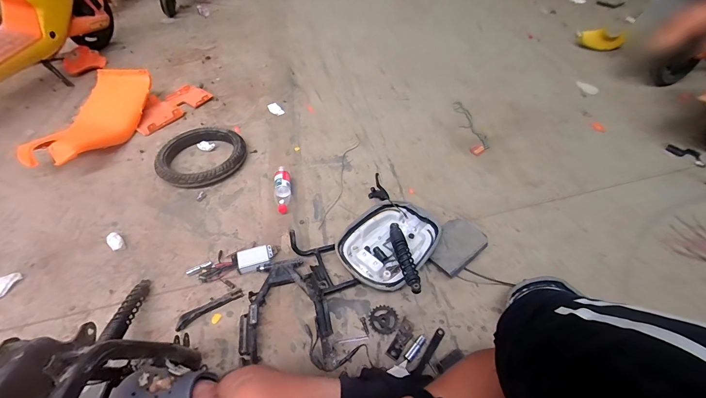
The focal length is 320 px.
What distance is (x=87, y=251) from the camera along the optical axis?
106.3 centimetres

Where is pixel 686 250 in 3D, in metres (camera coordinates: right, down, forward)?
(1.102, 0.169, 1.041)

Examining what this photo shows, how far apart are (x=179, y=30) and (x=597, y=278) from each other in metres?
2.68

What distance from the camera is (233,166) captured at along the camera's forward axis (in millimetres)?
1299

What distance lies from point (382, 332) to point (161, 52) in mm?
2116

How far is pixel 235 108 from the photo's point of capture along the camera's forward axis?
1.62 metres

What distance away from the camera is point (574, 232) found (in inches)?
42.01

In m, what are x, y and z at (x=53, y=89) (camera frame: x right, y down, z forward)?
(-1.651, -0.605, 1.734)

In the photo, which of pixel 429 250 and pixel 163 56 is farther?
pixel 163 56

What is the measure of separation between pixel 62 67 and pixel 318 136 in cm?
156.1

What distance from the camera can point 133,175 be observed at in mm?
1299

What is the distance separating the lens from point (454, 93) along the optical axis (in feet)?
5.06

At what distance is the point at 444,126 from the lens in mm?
1459

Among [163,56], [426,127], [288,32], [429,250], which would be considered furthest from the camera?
[288,32]

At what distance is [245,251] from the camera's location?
3.409 feet

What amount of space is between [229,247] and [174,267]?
0.573 feet

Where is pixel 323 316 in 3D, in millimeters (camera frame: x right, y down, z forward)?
(-84, 331, 888)

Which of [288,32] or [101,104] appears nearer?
[101,104]

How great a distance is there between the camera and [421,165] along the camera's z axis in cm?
133.3

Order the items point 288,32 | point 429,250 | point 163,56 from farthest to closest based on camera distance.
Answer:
point 288,32, point 163,56, point 429,250

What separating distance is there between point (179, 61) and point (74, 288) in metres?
1.46

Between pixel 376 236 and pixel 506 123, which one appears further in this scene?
pixel 506 123

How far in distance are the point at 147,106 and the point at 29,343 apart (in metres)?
1.42
